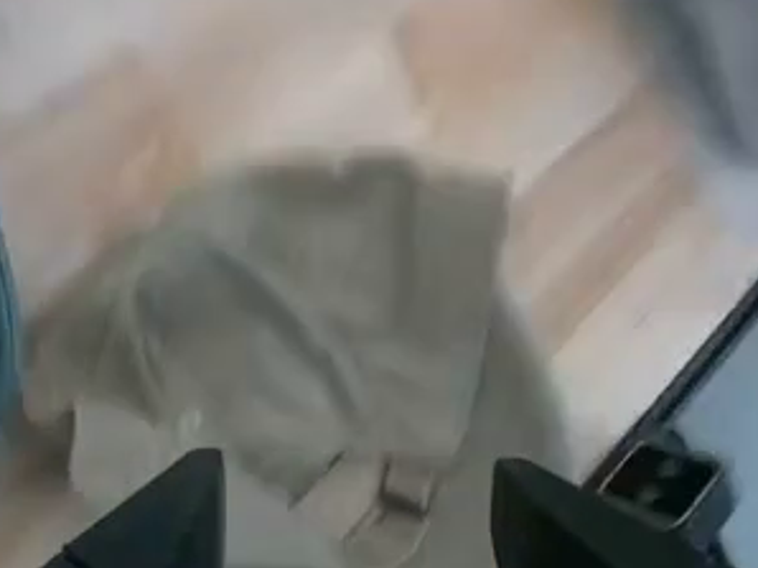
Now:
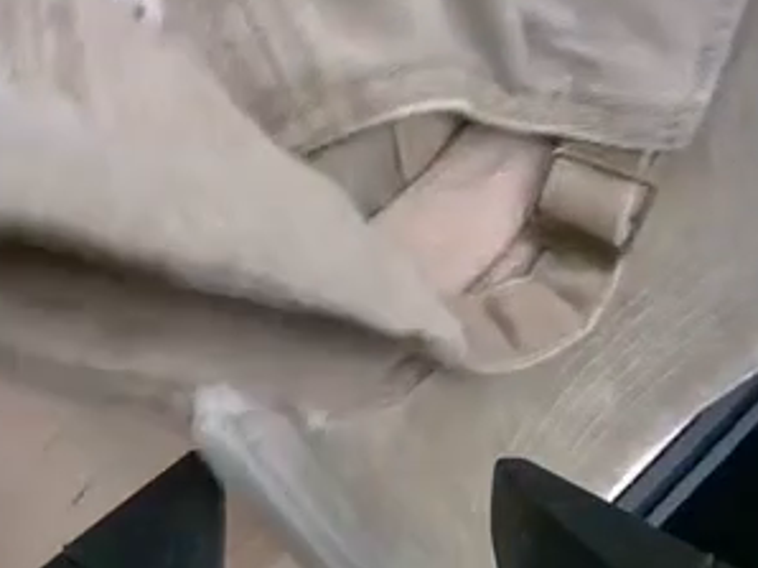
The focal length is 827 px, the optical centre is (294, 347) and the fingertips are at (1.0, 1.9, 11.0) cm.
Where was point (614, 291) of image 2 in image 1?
[424, 532]
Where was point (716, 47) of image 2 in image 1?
[462, 412]
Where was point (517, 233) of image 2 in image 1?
[373, 503]
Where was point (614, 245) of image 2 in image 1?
[422, 508]
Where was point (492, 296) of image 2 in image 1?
[359, 540]
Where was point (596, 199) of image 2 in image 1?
[412, 485]
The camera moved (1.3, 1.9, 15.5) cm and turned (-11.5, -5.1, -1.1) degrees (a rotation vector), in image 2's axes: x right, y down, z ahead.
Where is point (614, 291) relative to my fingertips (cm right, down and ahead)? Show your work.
In image 1: (424, 532)
Lens distortion: small
With the camera's turn undone = (424, 532) rotated by (11.5, 5.1, 1.1) degrees = (495, 368)
Disparity in x = 495 - 614 = -119 px
Pixels from centre = 495 - 294 = 201 px
Depth = (focal length * move right - pixels from centre * move ahead) / disparity = (827 * 1.3 - 201 * 15.5) / (-119) = (1075.1 - 3115.5) / (-119) = -2040.4 / (-119) = 17.1 cm
Right of the camera = (x - centre x) * depth / focal length = (614 - 294) * 17.1 / 827 = 6.6 cm
Down from the camera = (y - centre y) * depth / focal length = (291 - 347) * 17.1 / 827 = -1.2 cm
From the fingertips = (right, down, depth) - fingertips = (6.6, -1.2, 17.1) - (1.0, 1.9, 11.0) = (5.6, -3.1, 6.1) cm
Is that point where the fingertips would close? no
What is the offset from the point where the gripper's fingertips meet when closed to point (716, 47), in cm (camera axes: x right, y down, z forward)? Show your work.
In image 1: (462, 412)
Lens distortion: small
With the camera's turn undone = (462, 412) rotated by (11.5, 5.1, 1.1) degrees = (542, 249)
Disparity in y = 249 - 47 = 202 px
Pixels from centre = 249 - 347 = -98 px
Depth = (focal length * move down - pixels from centre * move ahead) / disparity = (827 * 1.9 - (-98) * 15.5) / 202 = (1571.3 - (-1519)) / 202 = 3090.3 / 202 = 15.3 cm
Right of the camera = (x - centre x) * depth / focal length = (716 - 294) * 15.3 / 827 = 7.8 cm
Down from the camera = (y - centre y) * depth / focal length = (47 - 347) * 15.3 / 827 = -5.6 cm
From the fingertips = (right, down, depth) - fingertips = (7.8, -5.6, 15.3) - (1.0, 1.9, 11.0) = (6.8, -7.5, 4.3) cm
Is that point where the fingertips would close? no
